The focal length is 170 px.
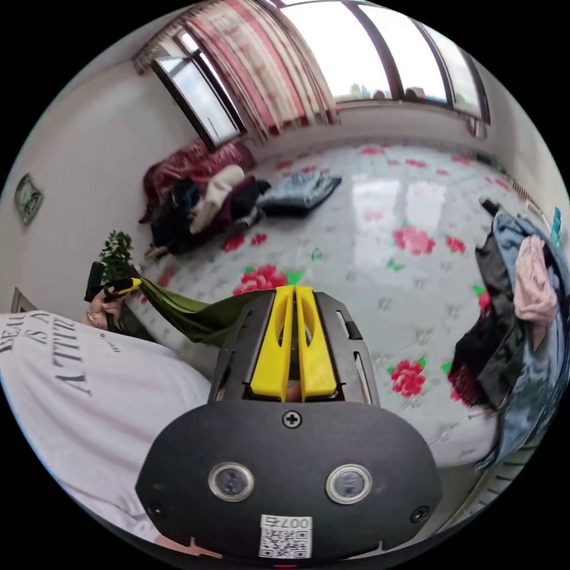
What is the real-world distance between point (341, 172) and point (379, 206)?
44.7 centimetres

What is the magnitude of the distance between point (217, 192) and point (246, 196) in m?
0.15

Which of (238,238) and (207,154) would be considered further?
(207,154)

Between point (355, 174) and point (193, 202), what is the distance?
88.9cm

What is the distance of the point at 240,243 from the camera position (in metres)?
0.72

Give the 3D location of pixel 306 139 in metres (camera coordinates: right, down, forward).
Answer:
(0.219, -1.454, 1.220)

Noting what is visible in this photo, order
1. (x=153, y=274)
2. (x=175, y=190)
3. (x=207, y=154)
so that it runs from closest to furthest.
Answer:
(x=175, y=190) → (x=153, y=274) → (x=207, y=154)

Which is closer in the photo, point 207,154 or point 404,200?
point 404,200

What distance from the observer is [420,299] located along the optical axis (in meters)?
0.33

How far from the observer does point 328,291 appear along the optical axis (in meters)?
0.43

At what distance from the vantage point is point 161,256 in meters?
1.11

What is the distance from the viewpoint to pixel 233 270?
0.63m

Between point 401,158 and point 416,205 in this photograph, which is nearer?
point 416,205

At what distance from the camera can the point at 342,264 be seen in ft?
1.51

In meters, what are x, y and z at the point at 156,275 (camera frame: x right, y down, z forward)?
(-0.876, -0.097, 0.950)

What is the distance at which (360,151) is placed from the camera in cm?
91.7

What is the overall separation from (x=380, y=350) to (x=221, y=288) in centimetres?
54.3

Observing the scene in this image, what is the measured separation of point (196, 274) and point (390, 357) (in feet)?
2.63

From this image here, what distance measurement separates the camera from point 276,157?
141.4 cm

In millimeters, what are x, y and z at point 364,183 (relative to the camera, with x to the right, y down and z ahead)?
(395, -521, 662)

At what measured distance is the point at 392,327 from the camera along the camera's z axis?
0.32m

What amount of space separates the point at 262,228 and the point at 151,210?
1.31m

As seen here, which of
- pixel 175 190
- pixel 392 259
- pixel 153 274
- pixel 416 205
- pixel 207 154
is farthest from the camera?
pixel 207 154
